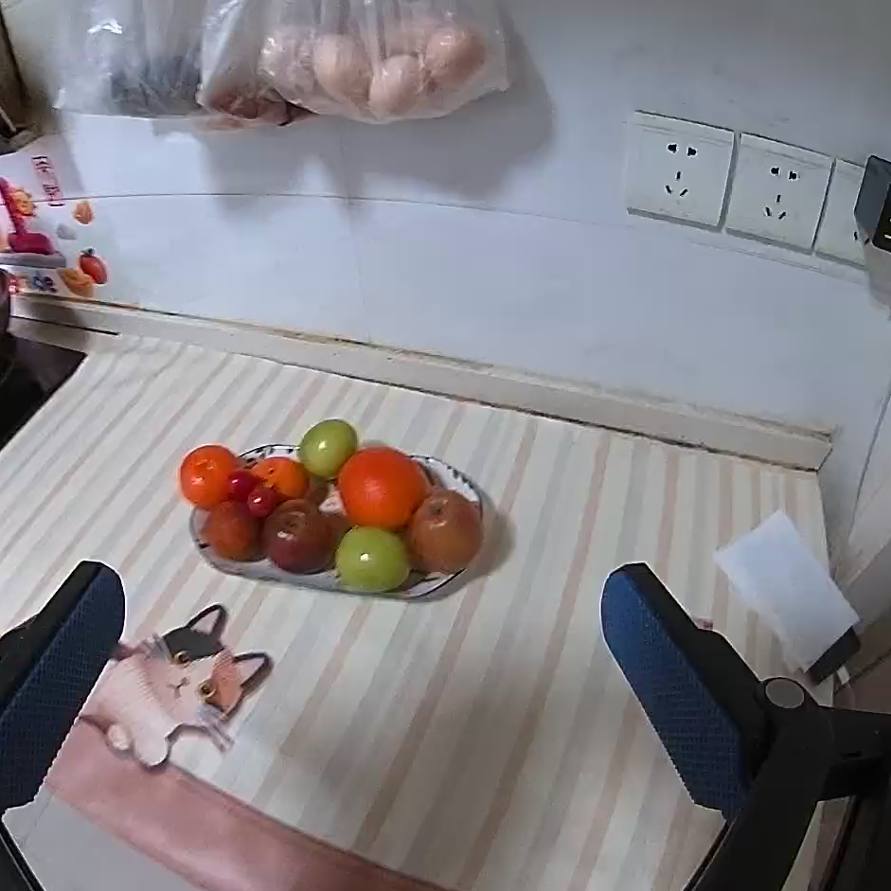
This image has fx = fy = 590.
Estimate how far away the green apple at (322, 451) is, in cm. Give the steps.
Real size ≈ 5.7 cm
Endpoints: (308, 470), (346, 422)
Apparent size = sqrt((346 - 308)^2 + (470 - 422)^2) = 61 px
Depth = focal length * real size / apparent size = 590 * 5.7 / 61 = 55.1 cm
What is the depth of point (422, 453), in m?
0.61
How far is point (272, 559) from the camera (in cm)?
49.2
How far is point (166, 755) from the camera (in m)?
0.40
